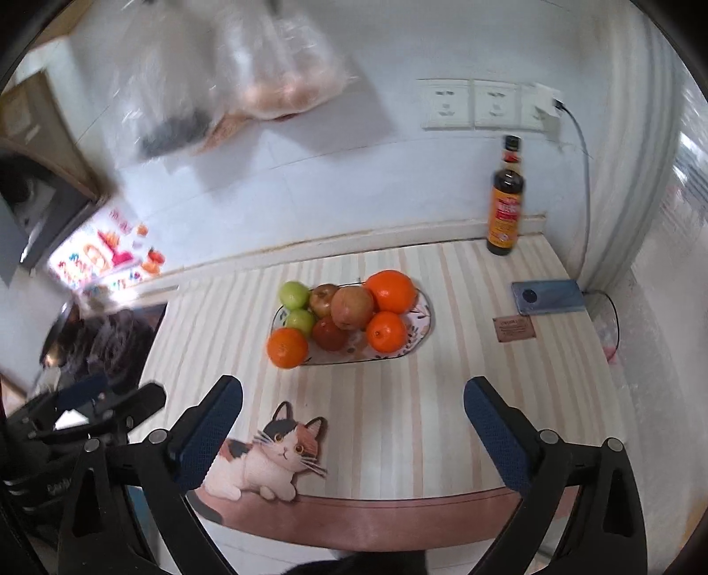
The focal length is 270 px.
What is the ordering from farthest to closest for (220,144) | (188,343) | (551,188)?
1. (188,343)
2. (551,188)
3. (220,144)

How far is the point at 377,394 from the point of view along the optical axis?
0.389 meters

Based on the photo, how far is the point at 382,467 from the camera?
32.1 centimetres

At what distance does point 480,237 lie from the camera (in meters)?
0.536

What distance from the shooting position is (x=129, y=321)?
564mm

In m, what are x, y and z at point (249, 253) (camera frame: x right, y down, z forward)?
(-0.239, -0.111, 0.603)

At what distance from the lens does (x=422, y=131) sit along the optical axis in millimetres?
377

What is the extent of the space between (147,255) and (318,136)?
1.876 ft

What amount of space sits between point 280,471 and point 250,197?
0.489m

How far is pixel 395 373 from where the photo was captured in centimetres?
40.4

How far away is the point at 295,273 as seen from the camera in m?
0.589

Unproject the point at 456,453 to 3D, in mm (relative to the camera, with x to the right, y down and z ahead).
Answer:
(141, 205, 309)

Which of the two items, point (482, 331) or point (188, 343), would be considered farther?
point (188, 343)

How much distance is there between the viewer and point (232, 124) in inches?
12.94

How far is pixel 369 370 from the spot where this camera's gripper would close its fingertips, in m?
0.298

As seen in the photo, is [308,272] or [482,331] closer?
[482,331]

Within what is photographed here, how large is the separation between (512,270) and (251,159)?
1.752ft

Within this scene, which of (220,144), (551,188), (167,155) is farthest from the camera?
(551,188)

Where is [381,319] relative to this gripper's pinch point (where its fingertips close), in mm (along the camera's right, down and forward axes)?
(41, -10, 265)

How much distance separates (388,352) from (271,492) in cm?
28.0

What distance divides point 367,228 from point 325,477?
0.461m

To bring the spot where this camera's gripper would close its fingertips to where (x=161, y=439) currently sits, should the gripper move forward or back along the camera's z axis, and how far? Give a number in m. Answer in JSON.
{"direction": "back", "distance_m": 0.067}

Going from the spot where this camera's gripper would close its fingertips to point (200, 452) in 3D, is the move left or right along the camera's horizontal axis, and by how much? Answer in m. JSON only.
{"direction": "left", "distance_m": 0.051}

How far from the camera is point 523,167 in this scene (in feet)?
1.321

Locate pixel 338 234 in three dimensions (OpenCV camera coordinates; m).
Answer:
(-0.029, -0.140, 0.567)

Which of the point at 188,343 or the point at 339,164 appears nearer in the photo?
the point at 339,164

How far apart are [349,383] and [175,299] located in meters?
0.547
